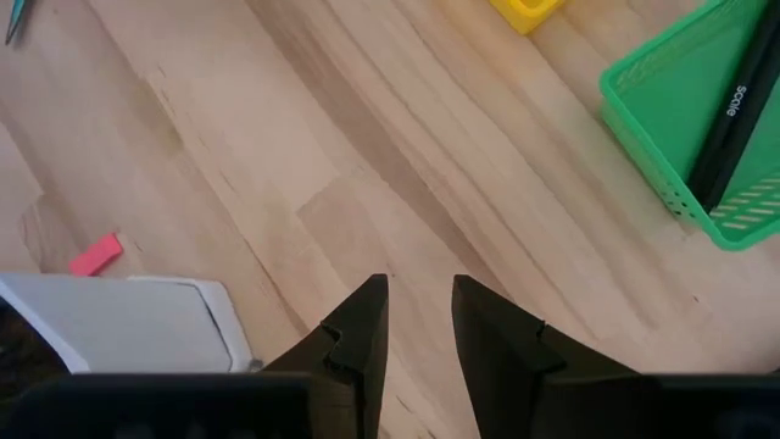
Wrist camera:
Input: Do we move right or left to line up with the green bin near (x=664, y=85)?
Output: right
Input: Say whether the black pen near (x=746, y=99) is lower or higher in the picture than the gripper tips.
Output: higher
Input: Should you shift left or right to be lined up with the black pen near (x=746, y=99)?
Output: right
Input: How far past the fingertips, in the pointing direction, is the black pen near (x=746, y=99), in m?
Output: 0.149 m
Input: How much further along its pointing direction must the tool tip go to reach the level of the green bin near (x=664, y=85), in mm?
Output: 170 mm
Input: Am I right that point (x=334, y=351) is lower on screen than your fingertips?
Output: yes
